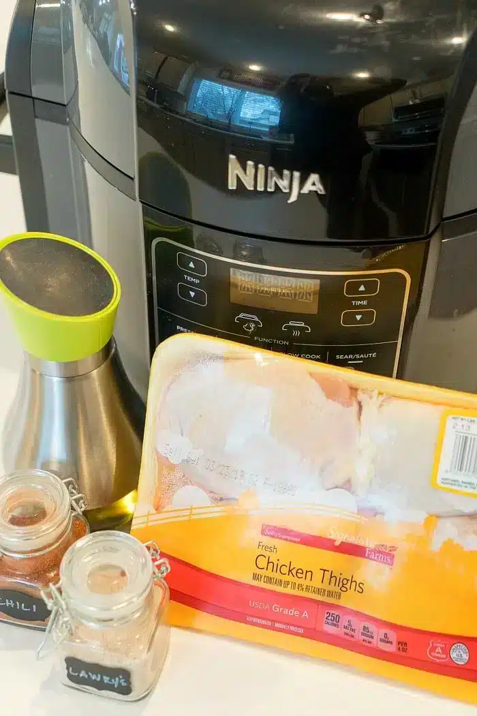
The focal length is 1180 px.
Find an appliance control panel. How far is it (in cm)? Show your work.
Position in the image: (283, 306)
Edge pixels: (154, 285), (403, 328)
Apparent size = √((403 − 154)² + (328 − 285)²) = 253 px
Physical size ≈ 14.3 cm
Depth = focal length × physical size ÷ apparent size = 1180 × 14.3 ÷ 253 = 66.7 cm
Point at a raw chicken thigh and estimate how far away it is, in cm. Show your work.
Position in the image: (260, 429)
Edge pixels: (160, 414), (356, 442)
Apparent size = √((356 − 160)² + (442 − 414)²) = 198 px
Physical size ≈ 11.0 cm
Depth = focal length × physical size ÷ apparent size = 1180 × 11.0 ÷ 198 = 65.6 cm
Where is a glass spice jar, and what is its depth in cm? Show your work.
Position in the image: (110, 616)
Edge pixels: (106, 695), (112, 530)
Apparent size = √((112 − 106)² + (695 − 530)²) = 165 px
Physical size ≈ 8.8 cm
Depth = focal length × physical size ÷ apparent size = 1180 × 8.8 ÷ 165 = 62.9 cm
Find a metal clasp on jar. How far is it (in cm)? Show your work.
Position in the image: (54, 620)
Edge pixels: (48, 655), (58, 583)
Apparent size = √((58 − 48)² + (655 − 583)²) = 73 px
Physical size ≈ 3.9 cm
Depth = focal length × physical size ÷ apparent size = 1180 × 3.9 ÷ 73 = 63.0 cm
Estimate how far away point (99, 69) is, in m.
0.644
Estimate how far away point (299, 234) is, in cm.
62.9
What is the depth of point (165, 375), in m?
0.667
